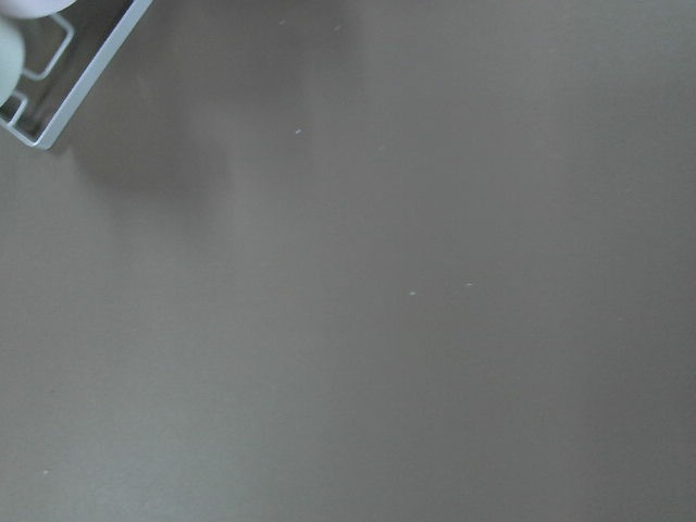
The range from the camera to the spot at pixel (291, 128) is 14.2 inches.
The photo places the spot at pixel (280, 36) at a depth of 14.1 inches.
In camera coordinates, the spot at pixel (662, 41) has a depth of 13.2 inches.
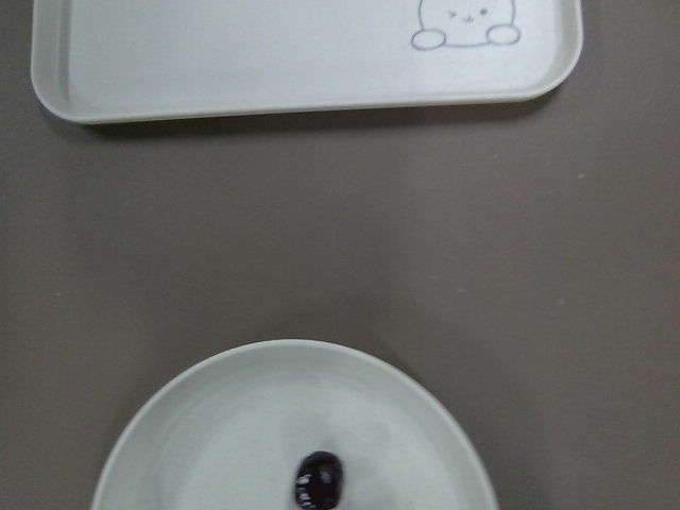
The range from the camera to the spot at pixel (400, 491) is 9.7 inches.
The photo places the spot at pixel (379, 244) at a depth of 10.6 inches.
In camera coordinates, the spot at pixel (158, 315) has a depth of 10.8 inches.
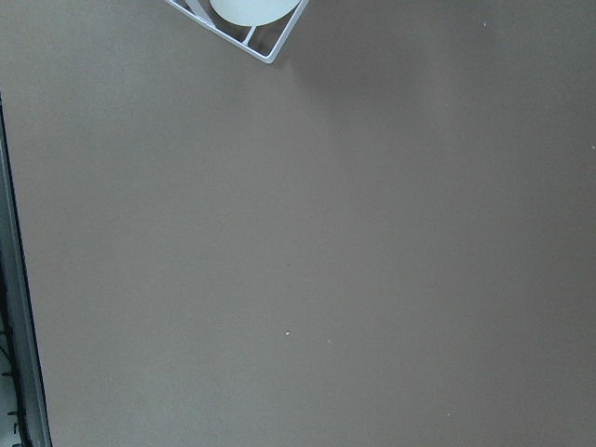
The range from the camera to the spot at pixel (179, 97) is 15.7 inches.
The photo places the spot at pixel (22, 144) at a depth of 16.4 inches.
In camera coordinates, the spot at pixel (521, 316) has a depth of 14.7 inches.
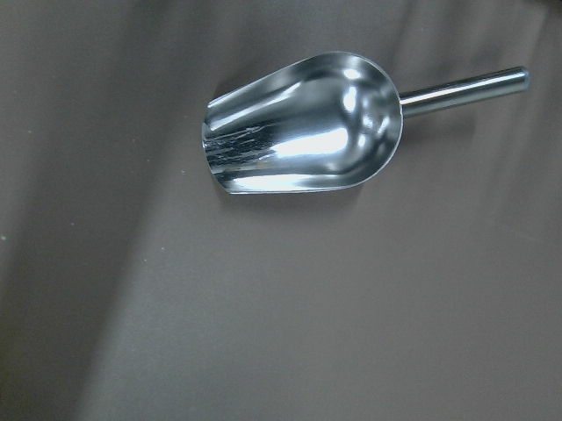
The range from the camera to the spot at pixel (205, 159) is 12.5 inches.
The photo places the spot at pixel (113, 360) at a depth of 12.8 inches.
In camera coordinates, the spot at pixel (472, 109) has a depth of 13.4 inches.
